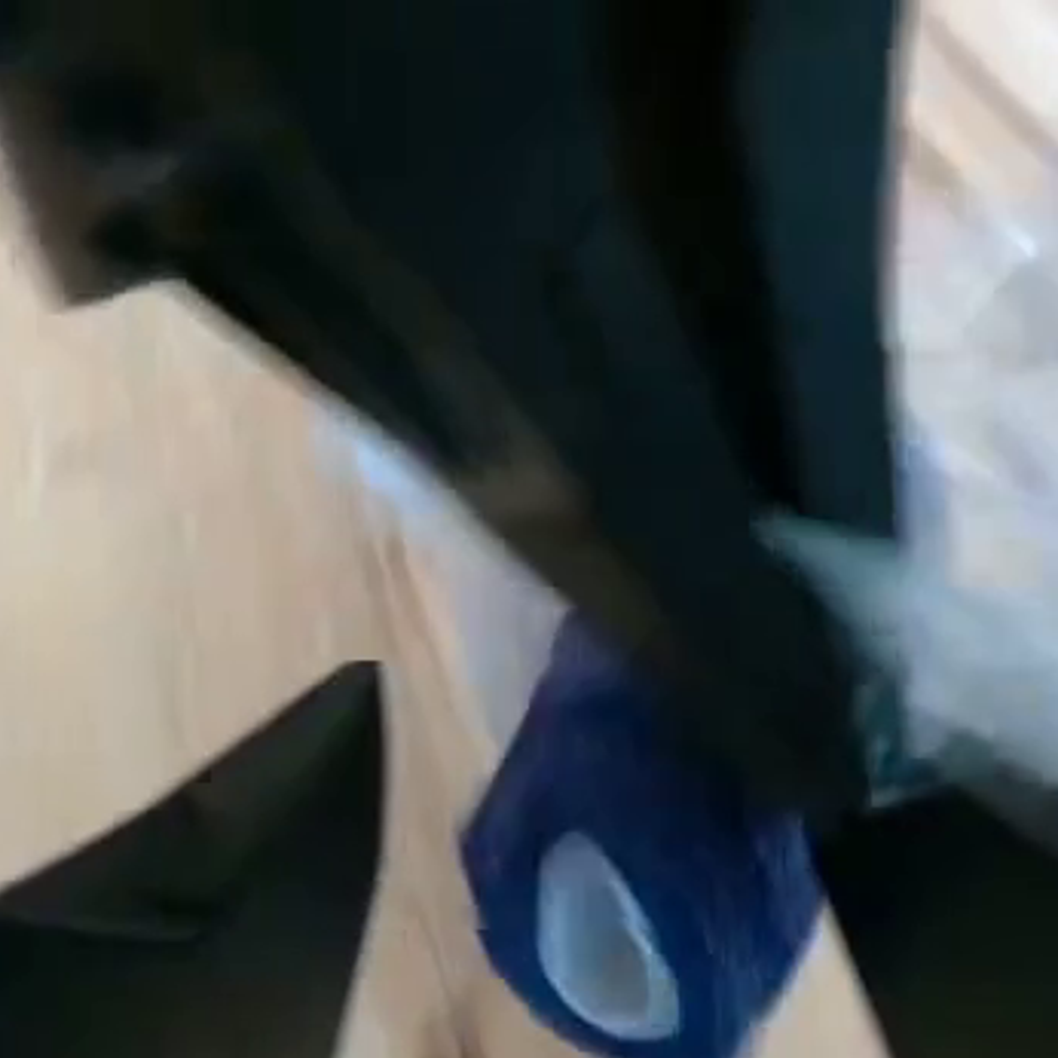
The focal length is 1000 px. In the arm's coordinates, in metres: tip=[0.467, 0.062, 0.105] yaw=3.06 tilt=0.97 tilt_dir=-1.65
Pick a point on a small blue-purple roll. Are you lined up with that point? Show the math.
Small blue-purple roll: at (634, 873)
Where the gripper would land if it went straight down: (601, 714)
Gap right in the image: about 0.002 m
Gap up in the image: about -0.020 m
Image right, in the arm's axes = (cos(yaw), sin(yaw)) = (cos(3.06), sin(3.06)) = (-0.997, 0.082)
Image up, in the arm's axes = (-sin(yaw), cos(yaw)) = (-0.082, -0.997)
Move = gap right * image right + gap up * image up = 0.002 * (-0.997, 0.082) + (-0.020) * (-0.082, -0.997) = (0.000, 0.020) m
New position = tip + move = (0.467, 0.062) + (0.000, 0.020) = (0.467, 0.082) m
Length of the move = sqrt(0.000^2 + 0.020^2) = 0.02000 m
Lined up (within 0.02 m)? 0.02000 >= 0.02, so no
